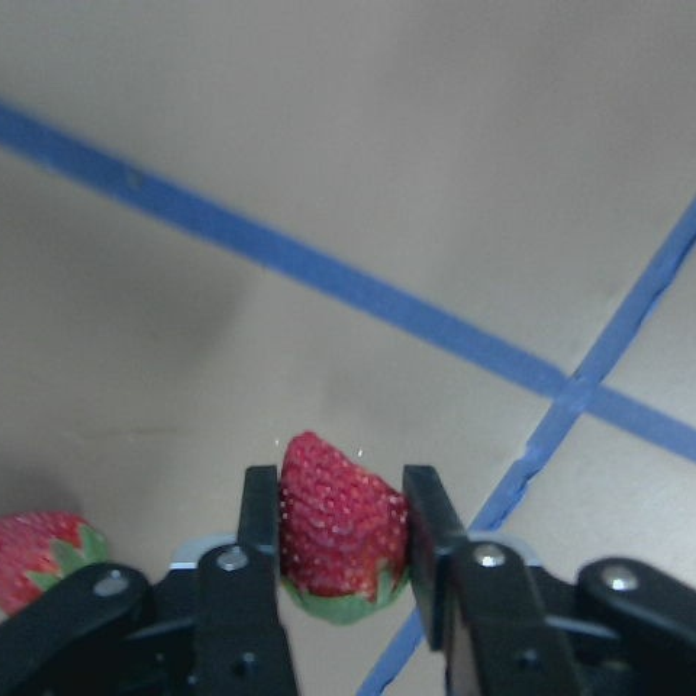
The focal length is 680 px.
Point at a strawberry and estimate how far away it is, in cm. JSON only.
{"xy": [344, 518], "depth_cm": 13.9}
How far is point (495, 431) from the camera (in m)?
0.201
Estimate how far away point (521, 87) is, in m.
0.164
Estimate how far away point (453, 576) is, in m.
0.115
